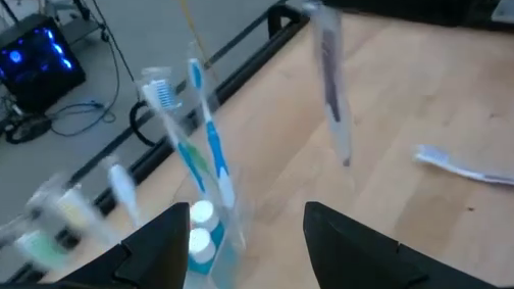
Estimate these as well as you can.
Measured sideways from the fingers, the position of the white cap located at (202, 245) is 0.021 m to the left.
For the jaws to point directly at the white cap located at (202, 245), the camera frame direction is down.
The side offset from the fingertips to the toothbrush located at (197, 79) works out to 0.026 m to the left.
Measured along the approach axis, the fingertips are short of the white cap located at (202, 245) by 0.135 m.
The toothbrush located at (197, 79) lies ahead of the gripper tips, along the gripper axis, by 0.203 m.
